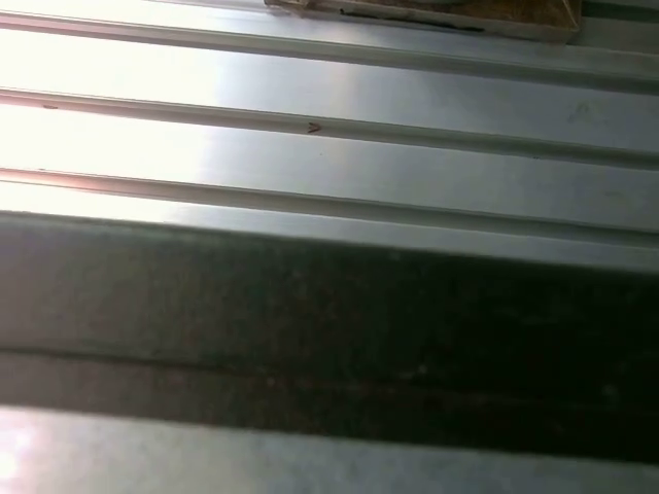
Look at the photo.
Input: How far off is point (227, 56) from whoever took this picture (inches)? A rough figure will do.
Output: The camera is 8 inches from point (227, 56).
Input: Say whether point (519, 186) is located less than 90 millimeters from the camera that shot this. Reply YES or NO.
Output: NO
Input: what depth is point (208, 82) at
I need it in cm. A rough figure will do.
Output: The depth is 21 centimeters.
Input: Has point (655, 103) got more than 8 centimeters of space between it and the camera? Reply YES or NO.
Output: YES
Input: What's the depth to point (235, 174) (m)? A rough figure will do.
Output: Around 0.20 meters.
